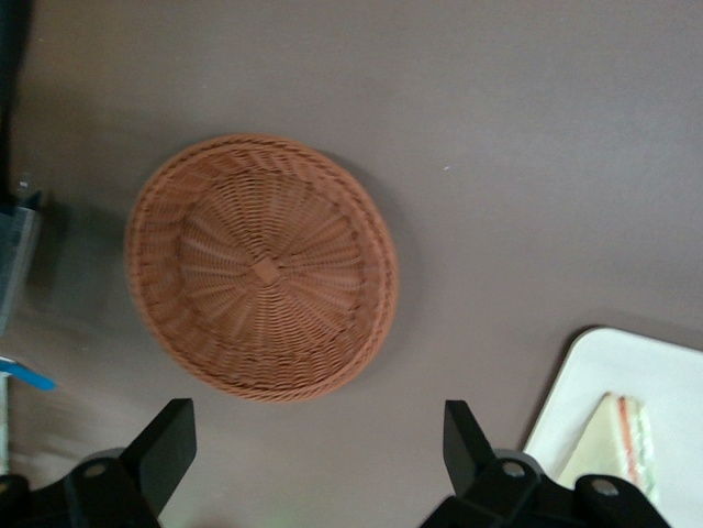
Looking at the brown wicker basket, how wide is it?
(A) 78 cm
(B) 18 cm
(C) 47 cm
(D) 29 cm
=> (D)
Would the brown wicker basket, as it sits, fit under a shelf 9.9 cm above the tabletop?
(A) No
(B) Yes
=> (B)
